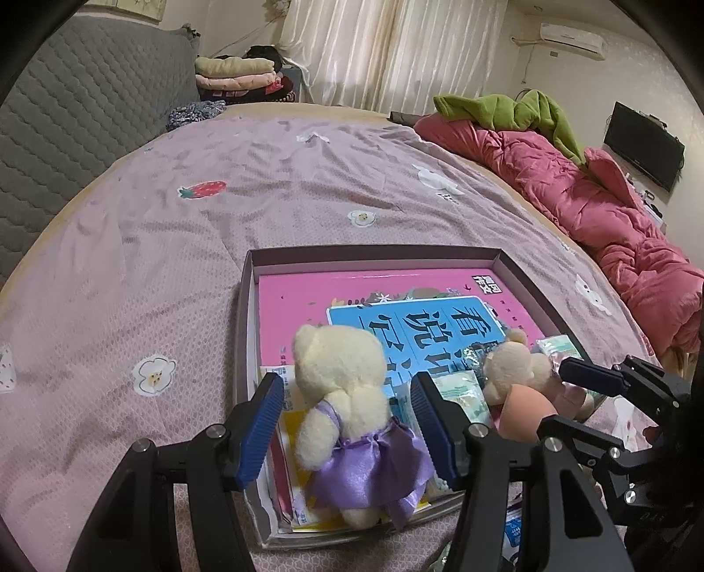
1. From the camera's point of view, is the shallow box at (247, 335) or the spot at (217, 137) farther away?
spot at (217, 137)
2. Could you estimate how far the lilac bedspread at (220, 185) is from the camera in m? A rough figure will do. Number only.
0.34
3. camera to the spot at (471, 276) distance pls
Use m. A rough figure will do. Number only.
0.30
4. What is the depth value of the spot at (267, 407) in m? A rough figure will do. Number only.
0.10
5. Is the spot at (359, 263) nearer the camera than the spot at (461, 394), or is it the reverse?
spot at (461, 394)
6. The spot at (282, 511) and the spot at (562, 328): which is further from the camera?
spot at (562, 328)
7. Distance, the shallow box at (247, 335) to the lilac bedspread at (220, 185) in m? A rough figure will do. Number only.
0.29
